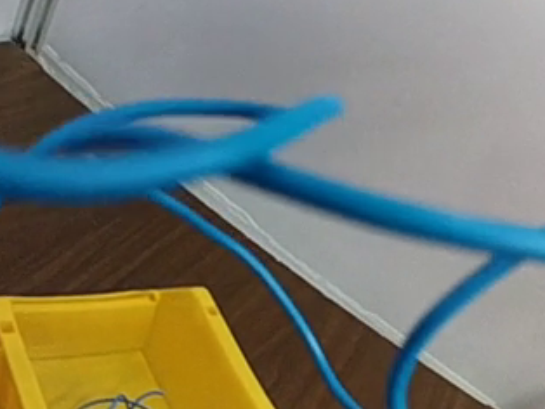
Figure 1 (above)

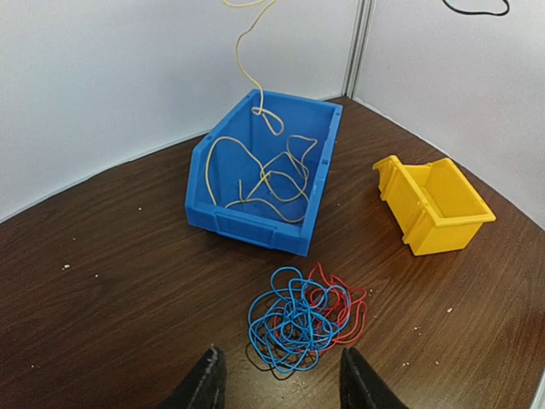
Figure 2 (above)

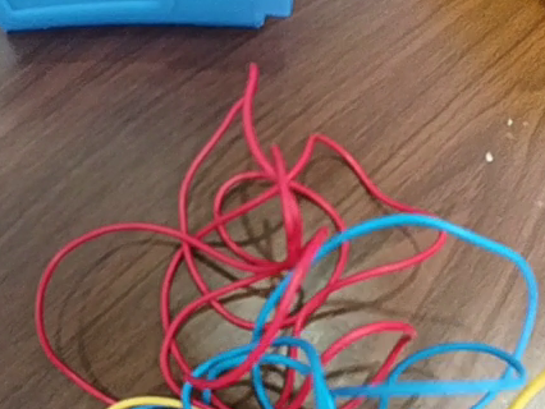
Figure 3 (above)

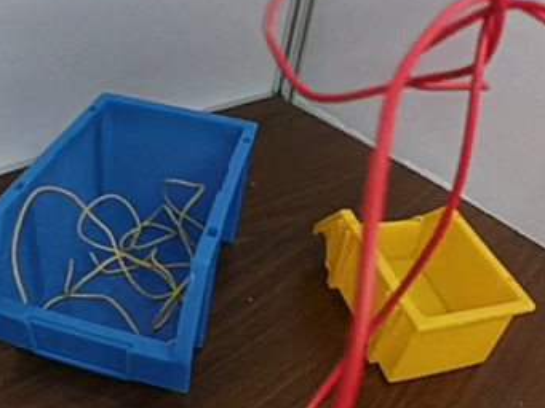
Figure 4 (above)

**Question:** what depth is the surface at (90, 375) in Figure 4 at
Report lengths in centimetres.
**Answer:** 36.0cm.

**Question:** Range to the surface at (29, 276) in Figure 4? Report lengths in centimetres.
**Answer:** 37.2cm.

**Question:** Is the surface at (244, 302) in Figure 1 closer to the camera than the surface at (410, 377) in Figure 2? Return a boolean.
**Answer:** False

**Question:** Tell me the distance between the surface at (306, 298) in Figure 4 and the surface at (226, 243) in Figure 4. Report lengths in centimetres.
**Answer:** 9.8cm.

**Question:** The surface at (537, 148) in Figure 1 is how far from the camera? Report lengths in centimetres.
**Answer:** 44.7cm.

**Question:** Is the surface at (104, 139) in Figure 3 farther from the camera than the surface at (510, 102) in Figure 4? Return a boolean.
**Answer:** False

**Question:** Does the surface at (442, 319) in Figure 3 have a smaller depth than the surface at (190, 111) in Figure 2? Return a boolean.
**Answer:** True

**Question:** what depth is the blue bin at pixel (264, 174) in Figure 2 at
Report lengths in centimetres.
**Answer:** 45.6cm.

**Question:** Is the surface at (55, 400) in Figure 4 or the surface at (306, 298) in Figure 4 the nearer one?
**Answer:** The surface at (55, 400) in Figure 4.

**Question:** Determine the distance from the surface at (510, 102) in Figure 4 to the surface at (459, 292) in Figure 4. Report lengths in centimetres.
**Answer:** 31.0cm.

